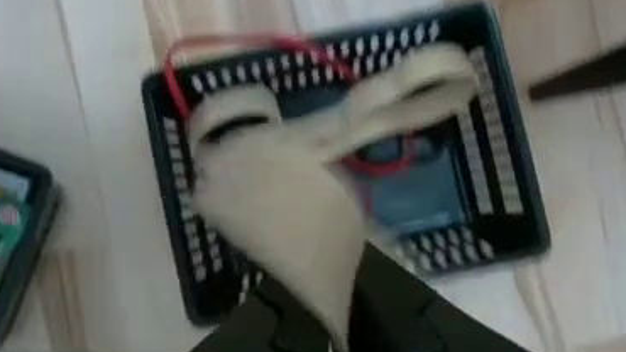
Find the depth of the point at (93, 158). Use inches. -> 11.2 inches or so.
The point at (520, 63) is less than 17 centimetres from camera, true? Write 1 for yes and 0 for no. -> 0
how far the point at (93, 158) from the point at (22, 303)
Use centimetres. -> The distance is about 8.4 centimetres.
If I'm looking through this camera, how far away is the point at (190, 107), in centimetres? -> The depth is 24.9 centimetres.
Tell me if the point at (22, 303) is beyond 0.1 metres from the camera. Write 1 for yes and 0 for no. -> 1
